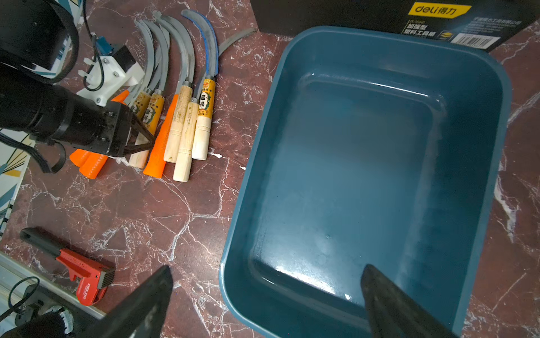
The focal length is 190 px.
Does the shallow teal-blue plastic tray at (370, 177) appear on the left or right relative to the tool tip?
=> right
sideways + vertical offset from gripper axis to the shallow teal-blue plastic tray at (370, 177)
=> In the tool frame, pointing the fingers straight at the shallow teal-blue plastic tray at (370, 177) calls for a shift of 5.9 in right and 1.9 in down.
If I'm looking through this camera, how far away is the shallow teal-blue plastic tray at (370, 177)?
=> The shallow teal-blue plastic tray at (370, 177) sits about 10.8 in away.
